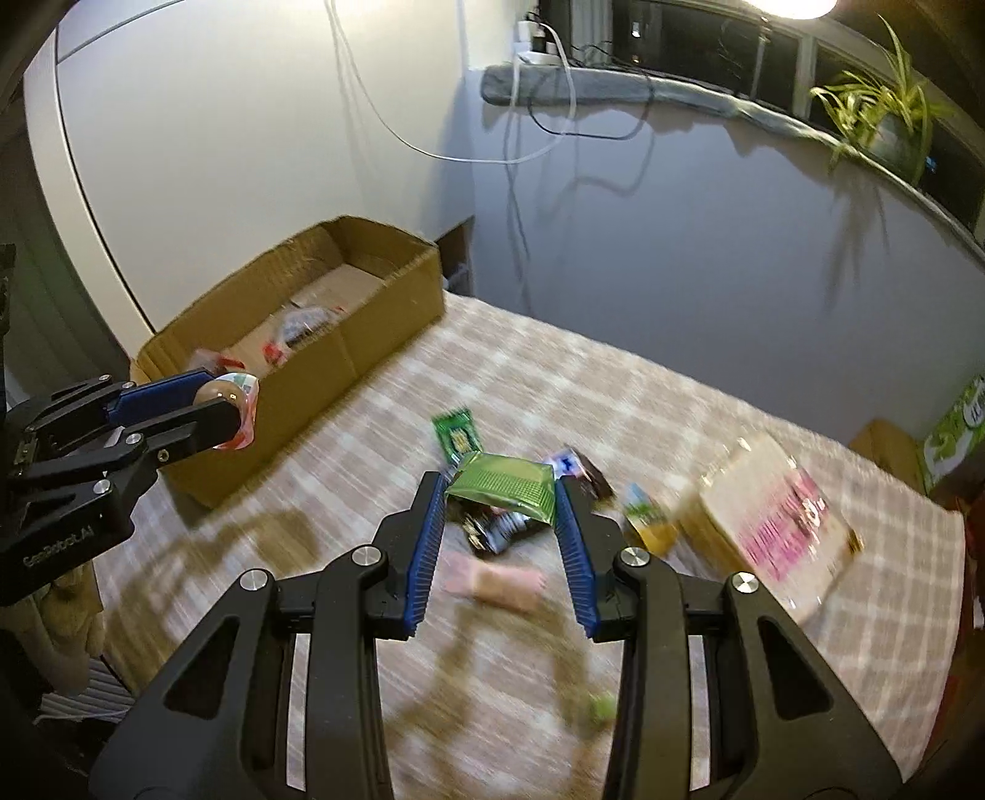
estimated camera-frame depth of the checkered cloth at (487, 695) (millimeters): 138
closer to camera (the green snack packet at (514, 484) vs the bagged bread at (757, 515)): green snack packet
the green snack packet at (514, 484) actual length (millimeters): 32
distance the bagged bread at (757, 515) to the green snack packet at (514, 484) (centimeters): 14.1
